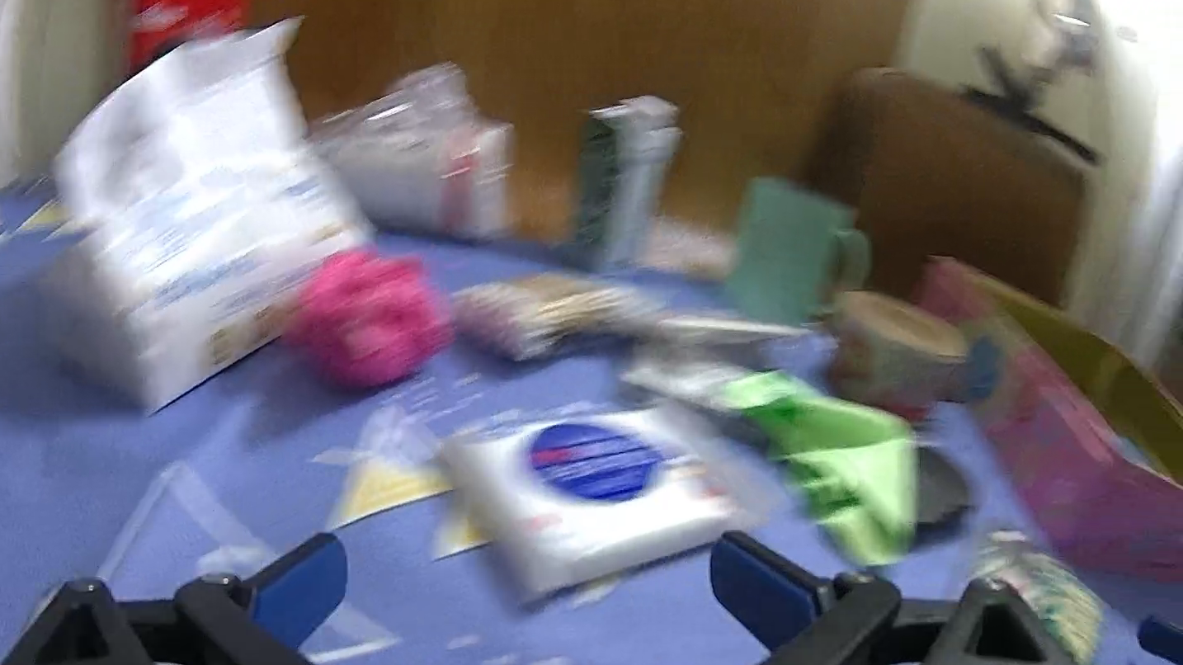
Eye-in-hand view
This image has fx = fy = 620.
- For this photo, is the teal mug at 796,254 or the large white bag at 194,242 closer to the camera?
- the large white bag
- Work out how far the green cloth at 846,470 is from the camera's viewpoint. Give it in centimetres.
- about 24.6 cm
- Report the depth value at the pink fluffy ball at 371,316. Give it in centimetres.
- about 23.1 cm
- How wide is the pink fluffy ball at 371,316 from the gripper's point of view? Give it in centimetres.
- about 6.2 cm
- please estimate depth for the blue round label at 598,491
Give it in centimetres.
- about 21.0 cm
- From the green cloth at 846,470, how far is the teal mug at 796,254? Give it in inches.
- about 9.0 in
